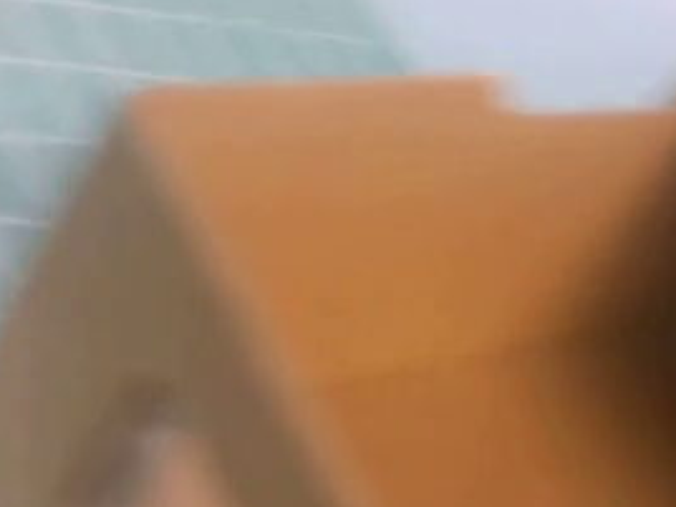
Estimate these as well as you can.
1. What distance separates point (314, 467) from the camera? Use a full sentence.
The z-distance from the camera to point (314, 467) is 25.5 centimeters.
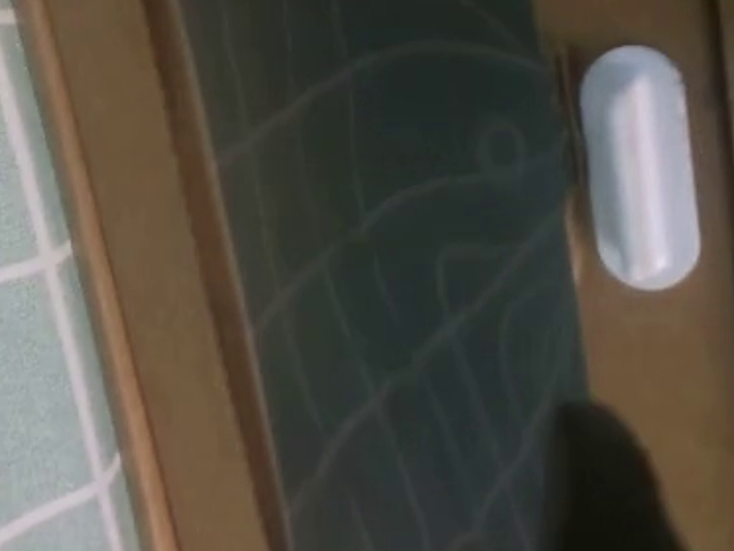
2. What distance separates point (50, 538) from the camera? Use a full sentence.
The z-distance from the camera to point (50, 538) is 24.0 centimeters.
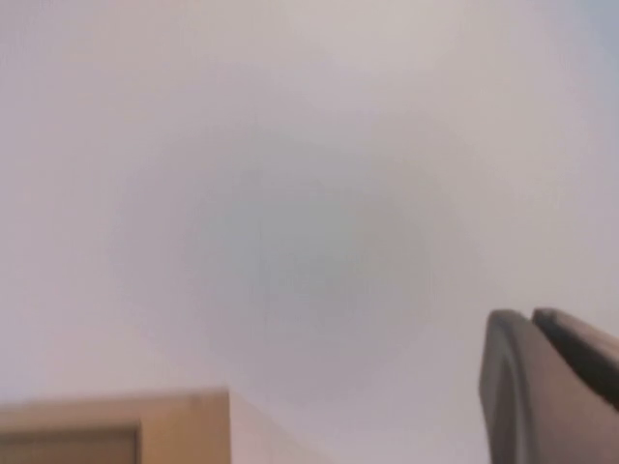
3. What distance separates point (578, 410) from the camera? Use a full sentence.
The z-distance from the camera to point (578, 410) is 6.5 centimeters.
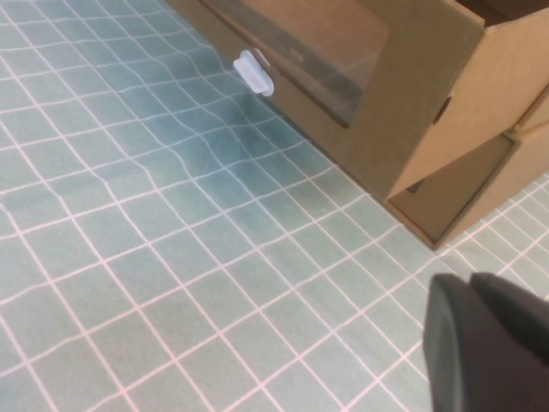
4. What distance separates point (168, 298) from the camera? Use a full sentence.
The z-distance from the camera to point (168, 298) is 38.7 centimeters.
